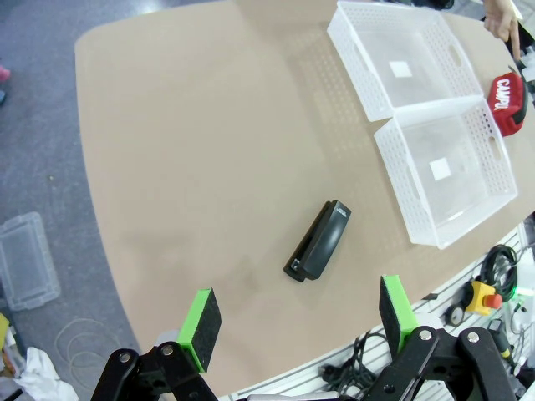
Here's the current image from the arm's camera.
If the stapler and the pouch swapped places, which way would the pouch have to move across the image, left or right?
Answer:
left
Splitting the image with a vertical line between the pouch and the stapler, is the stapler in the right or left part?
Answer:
left
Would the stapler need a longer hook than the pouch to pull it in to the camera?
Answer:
no
